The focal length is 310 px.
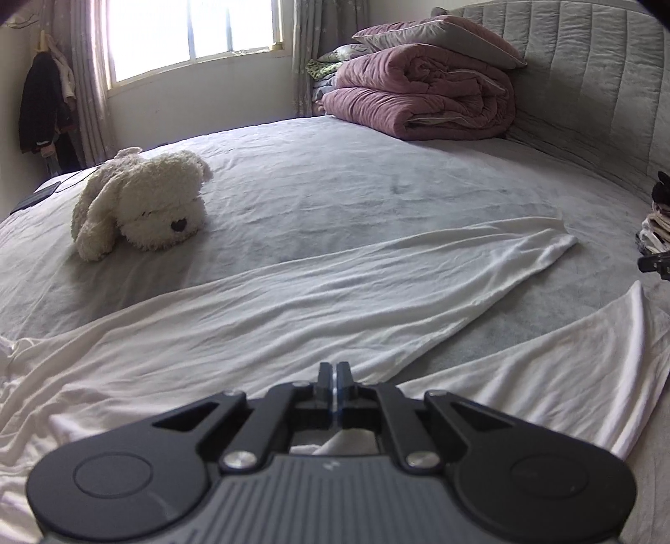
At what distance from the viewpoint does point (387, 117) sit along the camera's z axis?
787 mm

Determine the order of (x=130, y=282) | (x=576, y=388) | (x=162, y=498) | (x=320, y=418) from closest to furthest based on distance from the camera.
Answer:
1. (x=162, y=498)
2. (x=320, y=418)
3. (x=576, y=388)
4. (x=130, y=282)

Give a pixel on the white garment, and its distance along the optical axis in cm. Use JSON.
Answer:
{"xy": [293, 301], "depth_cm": 24.7}

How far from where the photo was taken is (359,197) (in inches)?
16.98

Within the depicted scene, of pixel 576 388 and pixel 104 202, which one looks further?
pixel 104 202

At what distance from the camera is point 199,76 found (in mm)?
1739

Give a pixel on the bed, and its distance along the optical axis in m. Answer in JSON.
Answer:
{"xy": [377, 184], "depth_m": 0.473}

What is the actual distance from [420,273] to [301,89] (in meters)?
2.157

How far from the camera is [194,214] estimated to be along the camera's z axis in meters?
0.362

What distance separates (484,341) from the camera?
207 millimetres

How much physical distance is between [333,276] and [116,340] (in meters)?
0.201

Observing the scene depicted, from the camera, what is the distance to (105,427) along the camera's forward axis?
150 millimetres

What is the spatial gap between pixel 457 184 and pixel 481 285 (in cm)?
29.7

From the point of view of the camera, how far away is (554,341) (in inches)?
7.78

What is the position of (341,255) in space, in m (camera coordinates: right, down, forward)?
(0.011, -0.038, 0.309)

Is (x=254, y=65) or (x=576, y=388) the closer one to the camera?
(x=576, y=388)

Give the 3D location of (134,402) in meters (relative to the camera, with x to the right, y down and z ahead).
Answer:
(-0.130, 0.071, 0.168)

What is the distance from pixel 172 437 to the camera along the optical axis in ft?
0.207

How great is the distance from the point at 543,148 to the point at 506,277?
81.9 centimetres
